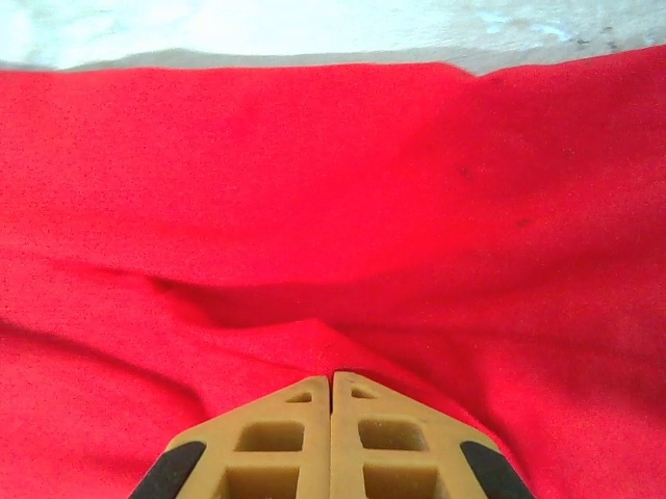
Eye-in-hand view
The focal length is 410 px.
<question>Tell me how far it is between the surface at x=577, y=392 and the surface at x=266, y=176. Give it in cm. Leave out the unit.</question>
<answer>11.2</answer>
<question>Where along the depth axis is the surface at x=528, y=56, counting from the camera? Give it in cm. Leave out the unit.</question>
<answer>11.8</answer>
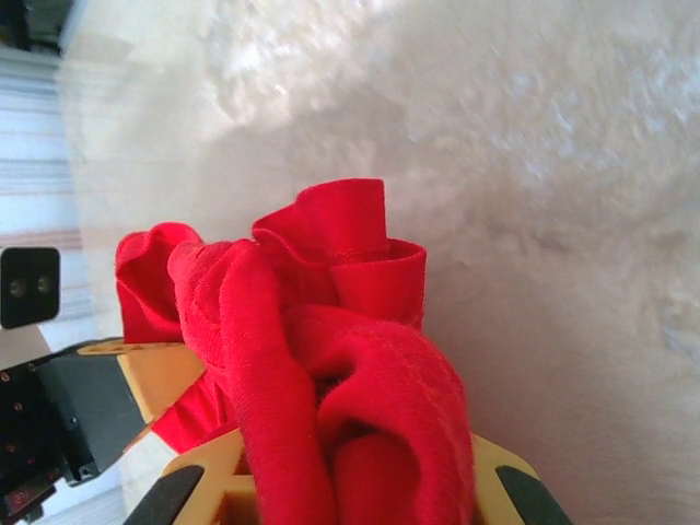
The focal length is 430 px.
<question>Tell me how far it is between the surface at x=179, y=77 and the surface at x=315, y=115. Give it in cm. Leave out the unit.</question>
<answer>15.7</answer>
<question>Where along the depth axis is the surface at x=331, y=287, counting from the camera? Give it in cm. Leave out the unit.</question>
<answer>9.7</answer>
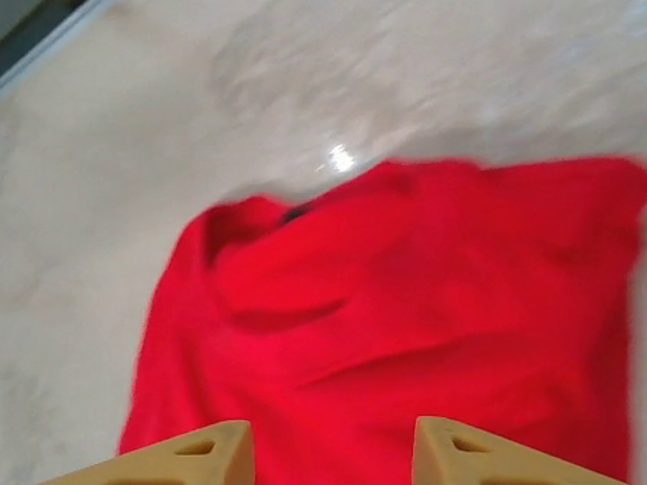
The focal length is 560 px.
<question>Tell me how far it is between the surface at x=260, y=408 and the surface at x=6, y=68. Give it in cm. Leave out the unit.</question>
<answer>64.4</answer>
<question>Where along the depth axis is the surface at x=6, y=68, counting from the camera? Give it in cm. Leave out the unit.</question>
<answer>69.4</answer>
